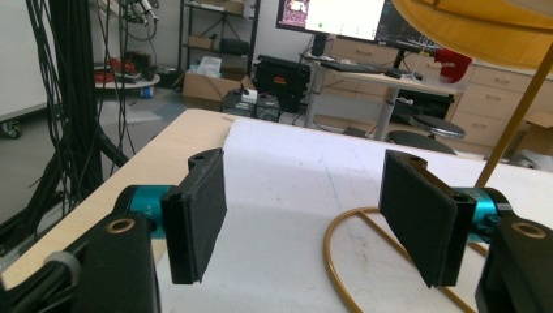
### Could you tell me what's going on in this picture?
A robot gripper with black pads is held over a table with a white covering and a yellowish-brown looped object, in a cluttered workshop or lab with a desk, stools and shelves behind.

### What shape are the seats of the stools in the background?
The stool seats are round.

### Which of point (33,90) and point (29,181) is at the front, depth-wise?
point (29,181)

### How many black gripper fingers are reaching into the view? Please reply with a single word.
Two

### Determine the distance from point (178,47) to point (236,55).
0.64 meters

### If I'm looking through this camera, how far away is the spot near (481,30)?
0.21 meters

